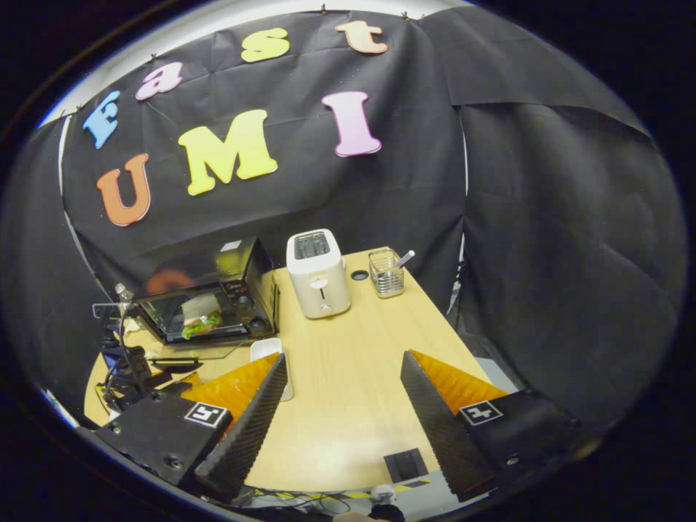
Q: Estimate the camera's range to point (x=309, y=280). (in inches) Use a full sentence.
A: Point (x=309, y=280) sits 20.4 inches from the camera.
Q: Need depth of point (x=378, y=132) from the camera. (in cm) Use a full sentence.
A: Point (x=378, y=132) is at a depth of 74.1 centimetres.
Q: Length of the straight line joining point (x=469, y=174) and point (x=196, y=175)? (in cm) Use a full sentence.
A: In the real scene, point (x=469, y=174) and point (x=196, y=175) are separated by 109.8 centimetres, point to point.
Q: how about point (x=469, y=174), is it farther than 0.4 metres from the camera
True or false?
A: True
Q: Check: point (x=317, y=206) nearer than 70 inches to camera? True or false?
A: True
